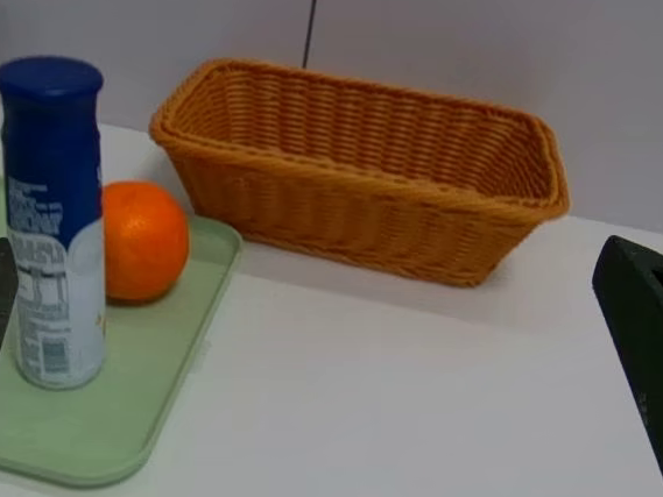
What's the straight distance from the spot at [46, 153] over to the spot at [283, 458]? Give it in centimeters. 19.8 cm
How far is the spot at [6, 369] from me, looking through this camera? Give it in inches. 16.3 in
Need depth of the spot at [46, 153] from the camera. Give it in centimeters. 33.0 cm
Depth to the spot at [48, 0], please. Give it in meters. 0.670 m
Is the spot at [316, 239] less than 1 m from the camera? yes
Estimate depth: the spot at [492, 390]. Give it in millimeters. 479 mm
